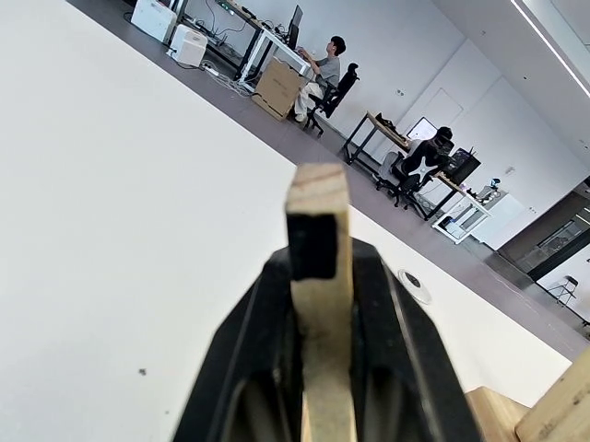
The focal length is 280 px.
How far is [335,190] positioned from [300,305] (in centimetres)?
2.7

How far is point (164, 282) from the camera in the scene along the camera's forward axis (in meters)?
0.19

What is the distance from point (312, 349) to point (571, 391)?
0.821 feet

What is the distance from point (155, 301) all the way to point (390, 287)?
0.16 metres

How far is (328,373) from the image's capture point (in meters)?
0.07

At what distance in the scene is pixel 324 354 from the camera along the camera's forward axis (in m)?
0.07

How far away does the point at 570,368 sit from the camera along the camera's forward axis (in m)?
0.21

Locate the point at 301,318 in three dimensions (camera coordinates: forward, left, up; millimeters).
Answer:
(64, 1, -19)

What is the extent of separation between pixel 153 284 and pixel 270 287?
0.15 metres

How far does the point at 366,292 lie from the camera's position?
6.3cm

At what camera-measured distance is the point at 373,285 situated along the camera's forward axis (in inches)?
2.54

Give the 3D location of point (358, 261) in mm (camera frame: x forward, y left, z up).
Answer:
(71, -13, -7)

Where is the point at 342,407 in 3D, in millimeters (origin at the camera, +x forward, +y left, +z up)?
(78, -10, -48)

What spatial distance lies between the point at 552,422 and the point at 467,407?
0.795 feet

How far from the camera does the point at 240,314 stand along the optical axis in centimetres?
6.2

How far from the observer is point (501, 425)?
0.22m

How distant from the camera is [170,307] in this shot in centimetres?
17.8
